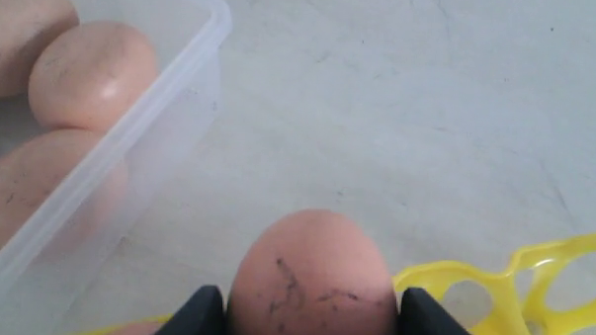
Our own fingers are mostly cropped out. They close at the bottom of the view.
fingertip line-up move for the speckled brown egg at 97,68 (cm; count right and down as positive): -8, -5
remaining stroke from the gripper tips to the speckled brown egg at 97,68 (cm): 9
